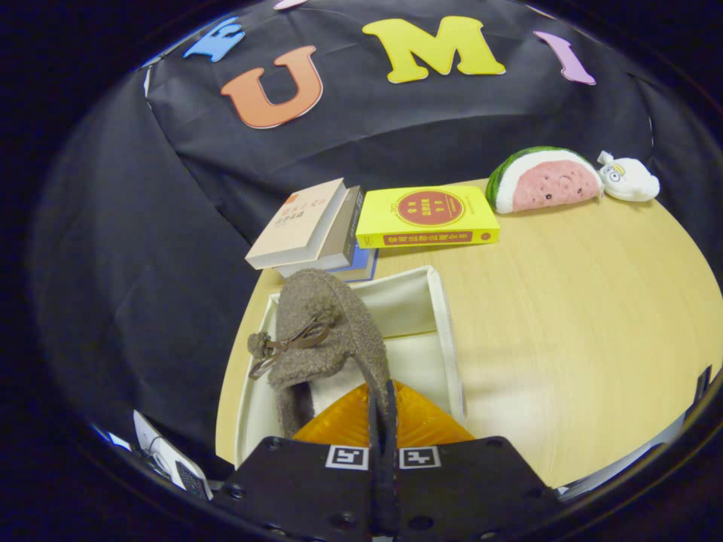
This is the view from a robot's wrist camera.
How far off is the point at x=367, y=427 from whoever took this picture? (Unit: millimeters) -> I'd estimate 89 millimeters.
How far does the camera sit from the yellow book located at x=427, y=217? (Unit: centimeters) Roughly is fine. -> Its depth is about 43 centimeters.
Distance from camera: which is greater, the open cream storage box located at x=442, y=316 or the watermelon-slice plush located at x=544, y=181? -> The watermelon-slice plush is further.
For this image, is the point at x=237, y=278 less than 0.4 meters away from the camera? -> no
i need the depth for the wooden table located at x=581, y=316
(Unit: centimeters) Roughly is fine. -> I'd estimate 24 centimeters.
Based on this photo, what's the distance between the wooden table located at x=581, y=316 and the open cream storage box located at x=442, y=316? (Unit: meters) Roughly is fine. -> Close to 0.27 meters.
